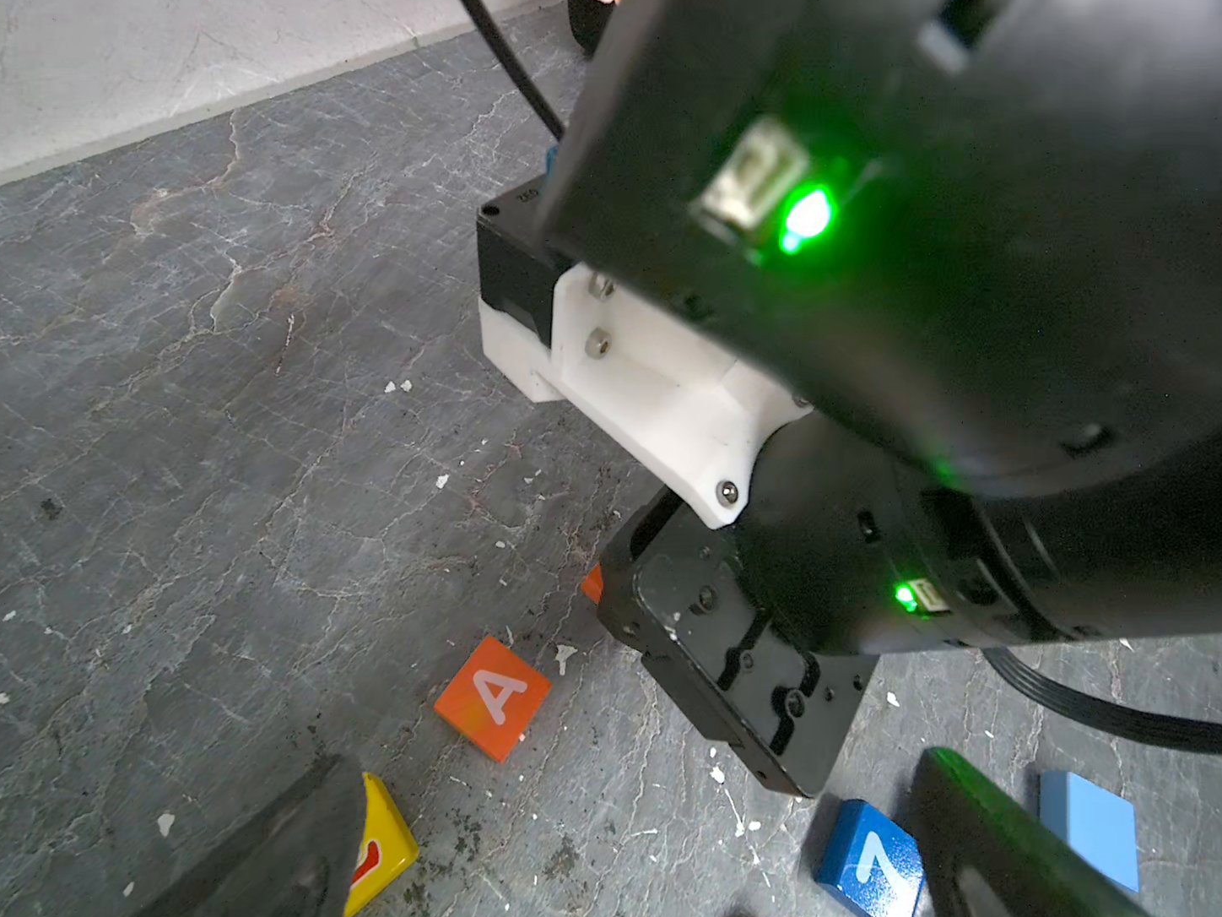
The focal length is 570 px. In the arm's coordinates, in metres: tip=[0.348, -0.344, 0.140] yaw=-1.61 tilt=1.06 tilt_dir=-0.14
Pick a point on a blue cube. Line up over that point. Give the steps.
Blue cube: at (1087, 813)
Where the gripper would land: (577, 833)
Error right in the picture ~ 0.197 m
Error up in the picture ~ 0.007 m
Picture right, in the arm's axes = (cos(yaw), sin(yaw)) = (cos(-1.61), sin(-1.61)) = (-0.039, -0.999)
Picture up, in the arm's axes = (-sin(yaw), cos(yaw)) = (0.999, -0.039)
Move = error right * picture right + error up * picture up = 0.197 * (-0.039, -0.999) + 0.007 * (0.999, -0.039) = (-0.001, -0.197) m
Goal = tip + move = (0.348, -0.344) + (-0.001, -0.197) = (0.347, -0.541) m
Length of the move = sqrt((-0.001)**2 + (-0.197)**2) = 0.197 m
Lined up already (within 0.02 m)? 0.197 >= 0.02, so no
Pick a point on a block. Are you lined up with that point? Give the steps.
Block: at (873, 876)
Where the gripper would land: (577, 833)
Error right in the picture ~ 0.102 m
Error up in the picture ~ -0.012 m
Picture right, in the arm's axes = (cos(yaw), sin(yaw)) = (cos(-1.61), sin(-1.61)) = (-0.039, -0.999)
Picture up, in the arm's axes = (-sin(yaw), cos(yaw)) = (0.999, -0.039)
Move = error right * picture right + error up * picture up = 0.102 * (-0.039, -0.999) + (-0.012) * (0.999, -0.039) = (-0.016, -0.101) m
Goal = tip + move = (0.348, -0.344) + (-0.016, -0.101) = (0.332, -0.445) m
Length of the move = sqrt((-0.016)**2 + (-0.101)**2) = 0.102 m
Lined up (within 0.02 m)? 0.102 >= 0.02, so no
